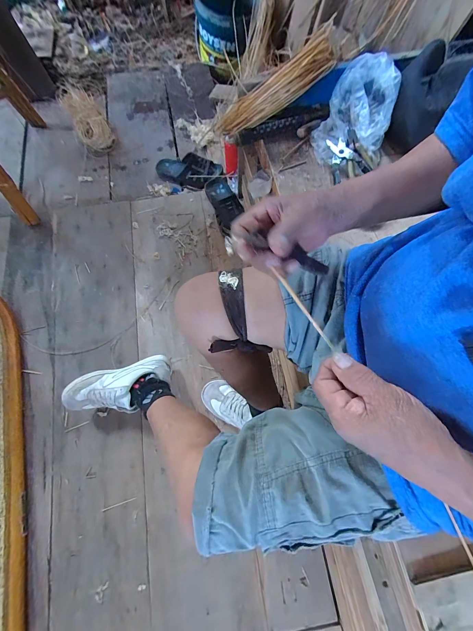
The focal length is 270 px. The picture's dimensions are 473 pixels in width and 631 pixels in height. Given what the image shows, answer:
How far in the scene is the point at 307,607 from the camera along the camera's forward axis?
1.907 feet

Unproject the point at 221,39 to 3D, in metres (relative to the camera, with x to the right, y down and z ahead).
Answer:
(-0.064, -1.163, 1.128)

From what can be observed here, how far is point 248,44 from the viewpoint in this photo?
1082mm

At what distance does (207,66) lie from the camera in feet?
3.980

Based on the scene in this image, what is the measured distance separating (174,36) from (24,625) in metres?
2.437

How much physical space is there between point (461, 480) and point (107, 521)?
740mm

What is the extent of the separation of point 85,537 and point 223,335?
62.2cm

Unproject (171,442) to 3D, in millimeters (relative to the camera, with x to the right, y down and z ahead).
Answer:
(-111, 217, 459)

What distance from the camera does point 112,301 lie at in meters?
0.815

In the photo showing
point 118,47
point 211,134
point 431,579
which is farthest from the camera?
point 118,47

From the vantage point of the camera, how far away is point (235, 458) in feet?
1.147

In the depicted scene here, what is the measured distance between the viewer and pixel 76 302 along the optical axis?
0.806 meters

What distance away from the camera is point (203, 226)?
0.893 metres

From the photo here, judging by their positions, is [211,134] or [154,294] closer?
[154,294]

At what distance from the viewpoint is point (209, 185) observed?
36.62 inches

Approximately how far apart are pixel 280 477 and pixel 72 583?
0.631 meters

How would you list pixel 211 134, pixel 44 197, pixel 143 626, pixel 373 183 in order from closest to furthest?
pixel 373 183
pixel 143 626
pixel 44 197
pixel 211 134

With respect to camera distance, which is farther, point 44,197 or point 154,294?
point 44,197

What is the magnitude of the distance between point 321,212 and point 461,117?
0.180m

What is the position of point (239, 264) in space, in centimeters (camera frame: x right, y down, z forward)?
(0.9, -16.3, 85.8)

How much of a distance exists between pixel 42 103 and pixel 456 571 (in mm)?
1739

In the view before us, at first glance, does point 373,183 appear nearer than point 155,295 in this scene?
Yes

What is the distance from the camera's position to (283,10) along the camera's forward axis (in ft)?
3.696
